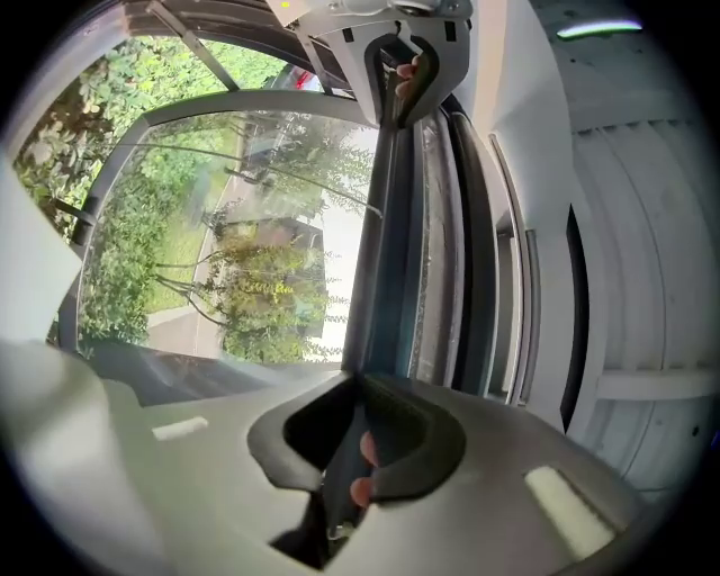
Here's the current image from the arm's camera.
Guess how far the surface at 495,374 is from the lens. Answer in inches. 23.1 in.
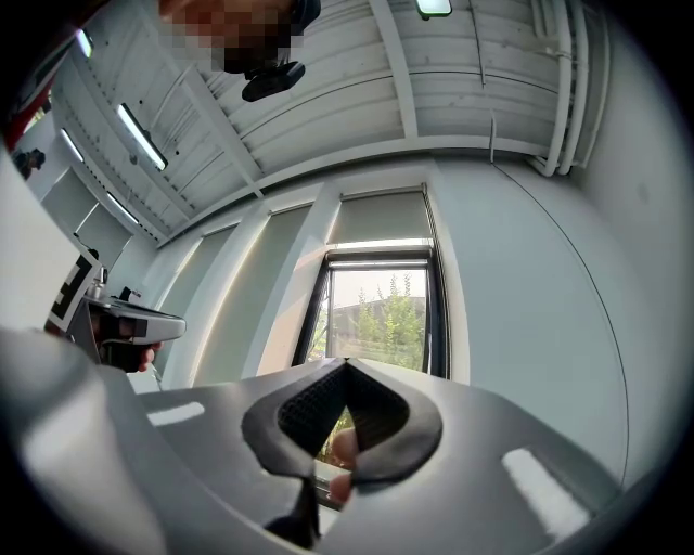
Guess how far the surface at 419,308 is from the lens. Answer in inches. 39.7 in.
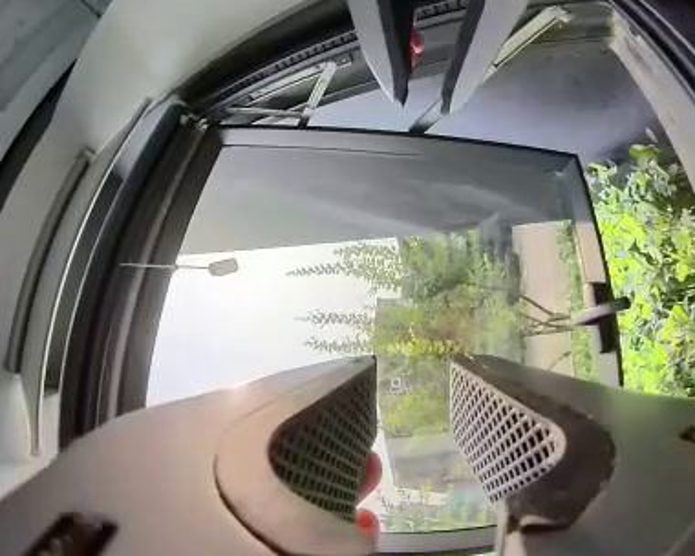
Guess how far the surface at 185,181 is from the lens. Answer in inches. 19.8 in.
